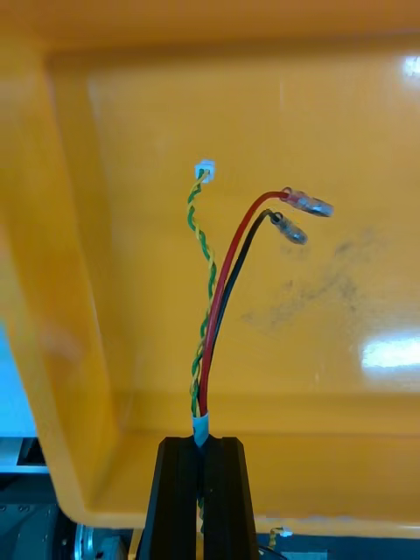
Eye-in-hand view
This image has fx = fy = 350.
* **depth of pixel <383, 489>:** 23.5 cm
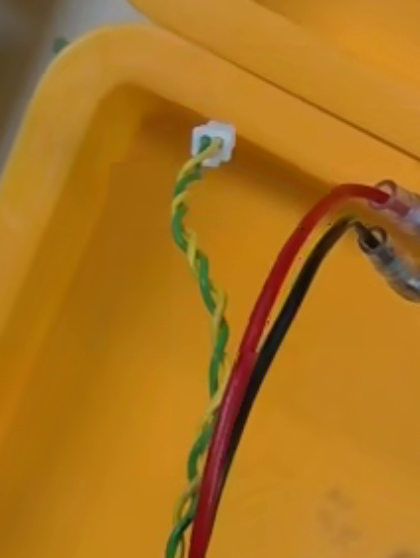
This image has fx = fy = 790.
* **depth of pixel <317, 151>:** 20.6 cm
